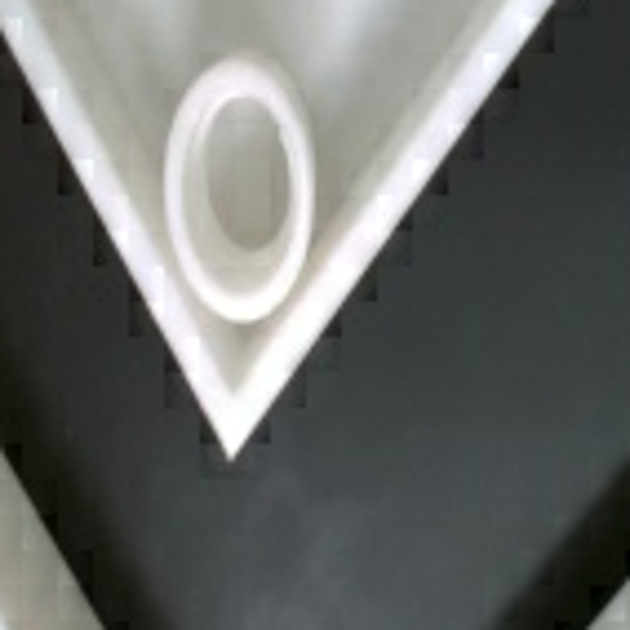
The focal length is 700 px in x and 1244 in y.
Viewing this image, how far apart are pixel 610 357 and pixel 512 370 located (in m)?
0.03

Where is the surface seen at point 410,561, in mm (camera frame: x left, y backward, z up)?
(-27, -199, -40)

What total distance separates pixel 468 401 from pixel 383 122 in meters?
0.05

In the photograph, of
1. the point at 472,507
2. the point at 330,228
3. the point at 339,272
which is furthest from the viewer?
the point at 472,507

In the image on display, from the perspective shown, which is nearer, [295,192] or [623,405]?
[295,192]

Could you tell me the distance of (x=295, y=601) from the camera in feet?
0.66

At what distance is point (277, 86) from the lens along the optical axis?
0.15m

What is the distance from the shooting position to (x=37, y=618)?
0.591ft

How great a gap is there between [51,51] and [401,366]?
0.10 metres

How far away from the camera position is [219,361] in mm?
161

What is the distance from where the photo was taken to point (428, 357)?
191 mm

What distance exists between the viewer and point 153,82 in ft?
0.58

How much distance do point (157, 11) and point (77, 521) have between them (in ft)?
0.27

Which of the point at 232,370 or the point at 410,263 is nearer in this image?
the point at 232,370

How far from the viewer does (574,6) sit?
17.8 centimetres

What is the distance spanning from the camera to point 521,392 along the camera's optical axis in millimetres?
192

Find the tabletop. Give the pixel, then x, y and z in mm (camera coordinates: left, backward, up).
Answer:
(499, 326), at (-50, -189, -2)

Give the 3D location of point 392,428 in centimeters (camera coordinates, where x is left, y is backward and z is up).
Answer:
(-2.2, -19.3, -1.8)
